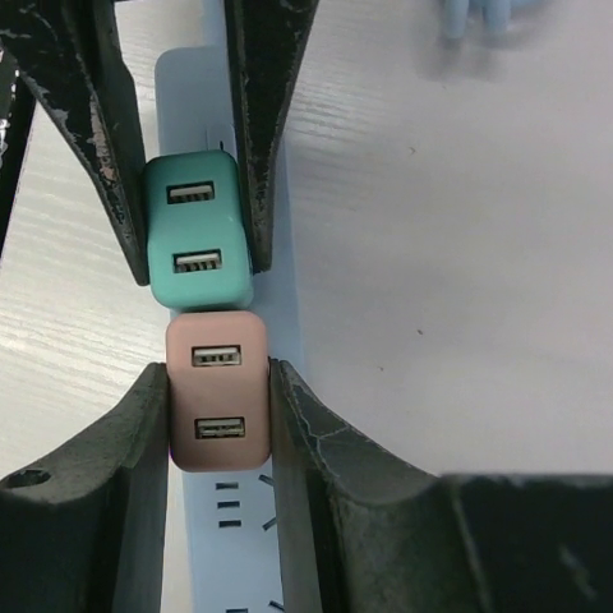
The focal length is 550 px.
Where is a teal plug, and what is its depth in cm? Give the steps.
Location: (197, 248)
Endpoints: (191, 153), (202, 310)
Span in pixels = √((202 - 191)² + (310 - 153)²) = 157 px
Physical span ≈ 4.1 cm
Distance = focal length · physical span / span in pixels = 550 · 4.1 / 157 = 14.4 cm
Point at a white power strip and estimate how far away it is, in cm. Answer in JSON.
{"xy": [231, 529], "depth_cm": 19.5}
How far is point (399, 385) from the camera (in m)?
0.216
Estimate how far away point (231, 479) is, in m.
0.195
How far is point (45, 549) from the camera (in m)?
0.050
